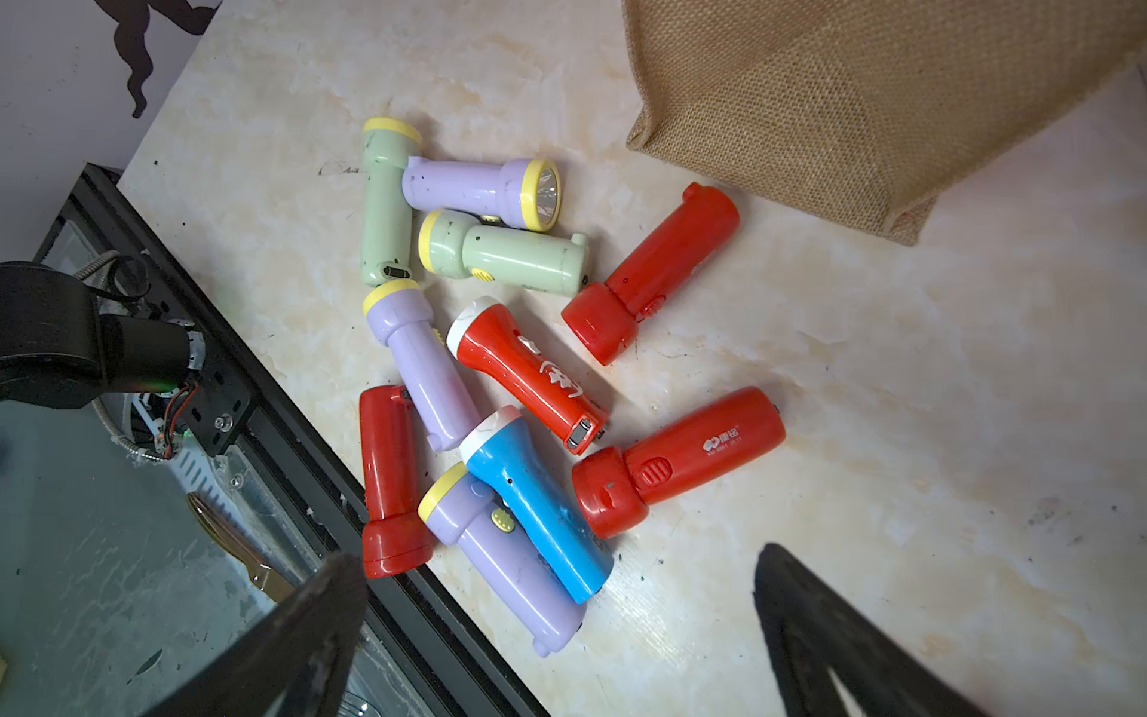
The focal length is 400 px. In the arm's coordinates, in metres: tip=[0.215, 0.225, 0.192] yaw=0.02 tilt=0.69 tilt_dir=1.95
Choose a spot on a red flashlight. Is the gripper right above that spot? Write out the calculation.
Red flashlight: pixel (735, 429)
Going straight down, the gripper lands at: (630, 487)
Offset right in the image ≈ 0.058 m
Offset up in the image ≈ 0.031 m
Image right, in the arm's axes = (cos(yaw), sin(yaw)) = (cos(0.02), sin(0.02)) = (1.000, 0.020)
Image up, in the arm's axes = (-sin(yaw), cos(yaw)) = (-0.020, 1.000)
Move = offset right * image right + offset up * image up = 0.058 * (1.000, 0.020) + 0.031 * (-0.020, 1.000) = (0.057, 0.032) m
Goal = tip + move = (0.215, 0.225) + (0.057, 0.032) = (0.272, 0.257) m
Length of the move = sqrt(0.057^2 + 0.032^2) = 0.065 m
Lined up (within 0.02 m)? 0.065 >= 0.02, so no
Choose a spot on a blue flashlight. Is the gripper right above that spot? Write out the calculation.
Blue flashlight: pixel (499, 454)
Going straight down, the gripper lands at: (630, 487)
Offset right in the image ≈ -0.081 m
Offset up in the image ≈ 0.016 m
Image right, in the arm's axes = (cos(yaw), sin(yaw)) = (cos(0.02), sin(0.02)) = (1.000, 0.020)
Image up, in the arm's axes = (-sin(yaw), cos(yaw)) = (-0.020, 1.000)
Move = offset right * image right + offset up * image up = -0.081 * (1.000, 0.020) + 0.016 * (-0.020, 1.000) = (-0.081, 0.014) m
Goal = tip + move = (0.215, 0.225) + (-0.081, 0.014) = (0.134, 0.239) m
Length of the move = sqrt((-0.081)^2 + 0.014^2) = 0.082 m
Lined up (within 0.02 m)? 0.082 >= 0.02, so no
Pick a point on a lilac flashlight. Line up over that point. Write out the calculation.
Lilac flashlight: pixel (460, 511)
Going straight down, the gripper lands at: (630, 487)
Offset right in the image ≈ -0.109 m
Offset up in the image ≈ -0.020 m
Image right, in the arm's axes = (cos(yaw), sin(yaw)) = (cos(0.02), sin(0.02)) = (1.000, 0.020)
Image up, in the arm's axes = (-sin(yaw), cos(yaw)) = (-0.020, 1.000)
Move = offset right * image right + offset up * image up = -0.109 * (1.000, 0.020) + (-0.020) * (-0.020, 1.000) = (-0.109, -0.022) m
Goal = tip + move = (0.215, 0.225) + (-0.109, -0.022) = (0.106, 0.203) m
Length of the move = sqrt((-0.109)^2 + (-0.022)^2) = 0.111 m
Lined up to begin with (within 0.02 m)? 0.111 >= 0.02, so no
